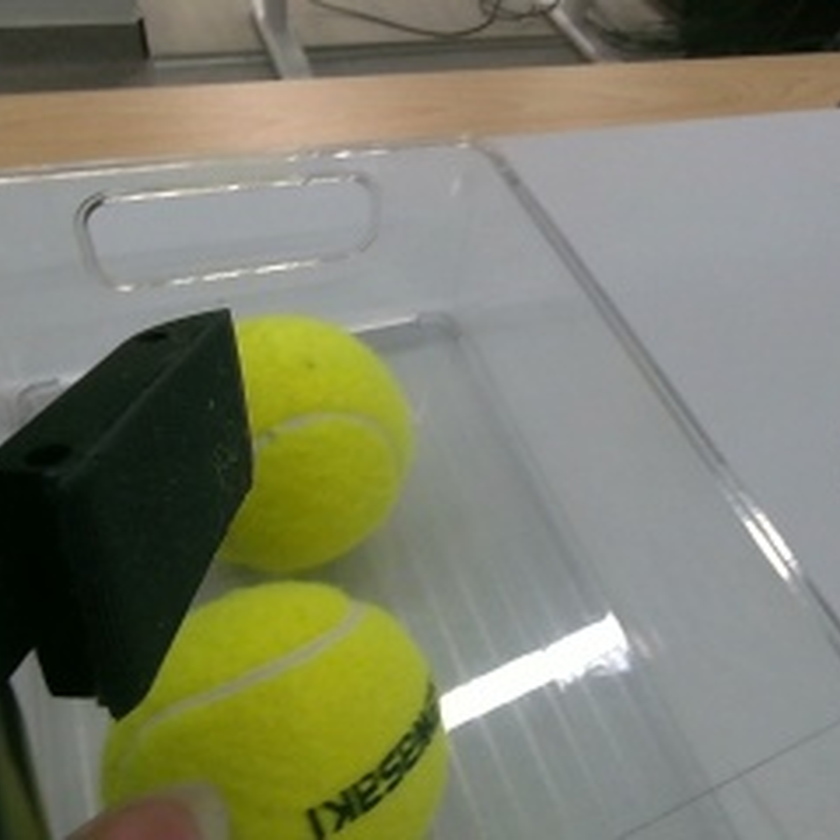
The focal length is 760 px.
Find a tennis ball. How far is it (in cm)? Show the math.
Position in the image: (327, 397)
Opposite edges: (310, 564), (328, 326)
Size in the image = √((328 − 310)² + (564 − 326)²) = 239 px
Actual size ≈ 6.0 cm
Depth = focal length × actual size ÷ size in the image = 760 × 6.0 ÷ 239 = 19.1 cm
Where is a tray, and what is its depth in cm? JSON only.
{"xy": [579, 565], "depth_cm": 23.4}
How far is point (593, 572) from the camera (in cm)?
23.3
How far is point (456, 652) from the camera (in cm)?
20.9
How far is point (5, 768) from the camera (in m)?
0.047
